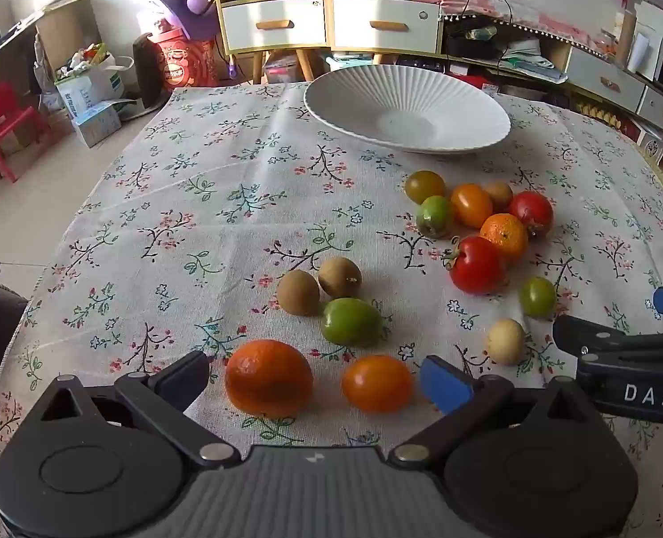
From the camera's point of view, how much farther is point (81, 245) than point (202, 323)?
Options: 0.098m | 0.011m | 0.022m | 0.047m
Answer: 0.047m
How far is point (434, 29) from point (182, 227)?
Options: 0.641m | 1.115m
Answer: 1.115m
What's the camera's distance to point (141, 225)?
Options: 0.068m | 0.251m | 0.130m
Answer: 0.251m
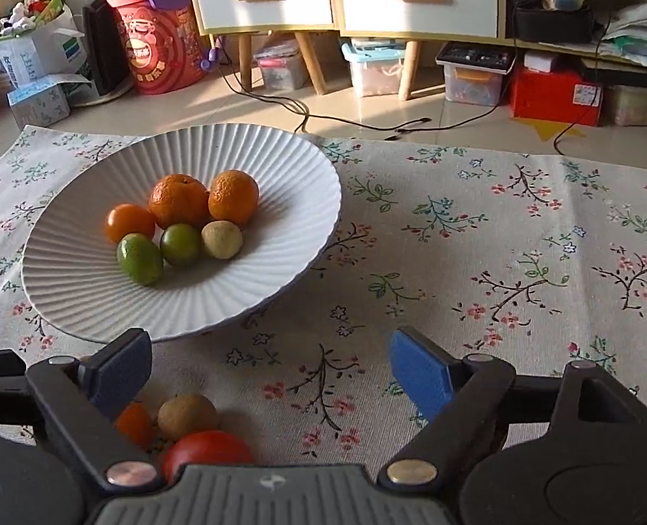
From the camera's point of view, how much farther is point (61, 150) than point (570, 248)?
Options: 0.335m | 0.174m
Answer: 0.174m
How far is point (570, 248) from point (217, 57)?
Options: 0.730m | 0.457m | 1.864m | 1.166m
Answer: 1.166m
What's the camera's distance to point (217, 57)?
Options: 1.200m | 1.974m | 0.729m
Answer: 1.200m
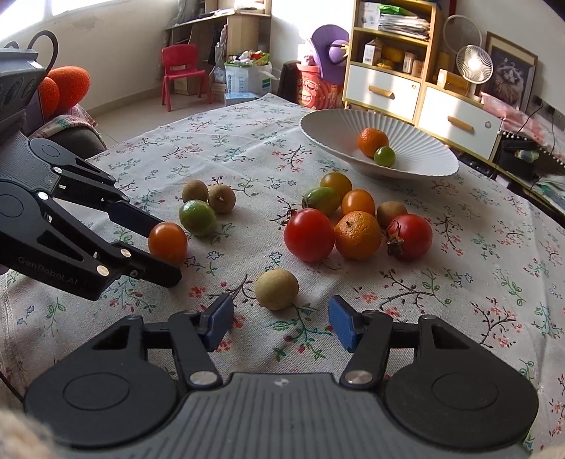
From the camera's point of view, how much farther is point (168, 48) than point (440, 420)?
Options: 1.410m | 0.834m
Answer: 1.410m
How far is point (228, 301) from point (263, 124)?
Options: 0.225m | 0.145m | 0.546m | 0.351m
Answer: 0.351m
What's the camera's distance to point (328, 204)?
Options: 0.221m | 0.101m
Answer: 0.221m
